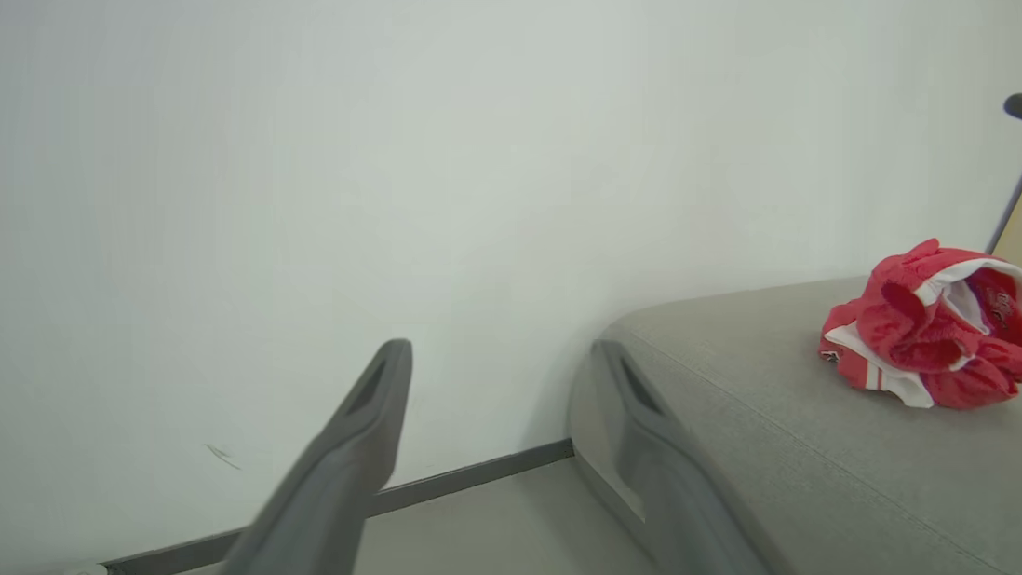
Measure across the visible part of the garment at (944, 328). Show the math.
Real size ≈ 15.0 cm
Endpoints: (922, 406), (967, 251)
Size in pixels = √((967 − 922)² + (406 − 251)²) = 161 px
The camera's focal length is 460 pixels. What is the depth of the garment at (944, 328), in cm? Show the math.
Depth = focal length × real size / size in pixels = 460 × 15.0 / 161 = 42.9 cm
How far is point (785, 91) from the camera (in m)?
0.711
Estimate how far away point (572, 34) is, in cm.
52.1
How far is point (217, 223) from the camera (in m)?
0.442
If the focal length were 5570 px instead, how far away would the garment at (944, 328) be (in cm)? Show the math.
Depth = focal length × real size / size in pixels = 5570 × 15.0 / 161 = 518.9 cm
